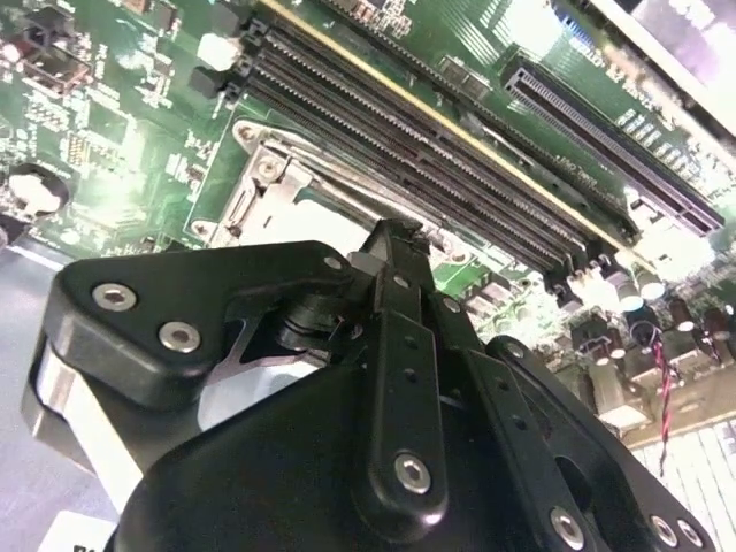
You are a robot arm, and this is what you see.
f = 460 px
From this vantage point, how far off is point (481, 86)?
Answer: 13.7 centimetres
What's the z-distance of point (235, 83) from the camera?
Answer: 13.4 centimetres
I'd like the distance from the camera to point (354, 386).
Answer: 8.2 centimetres
If I'm looking through this camera, how far away is point (173, 316)?
Answer: 7.2 centimetres
Let me know how far beyond point (362, 458) point (621, 328) sits along the viewing direction.
Answer: 13.9 centimetres
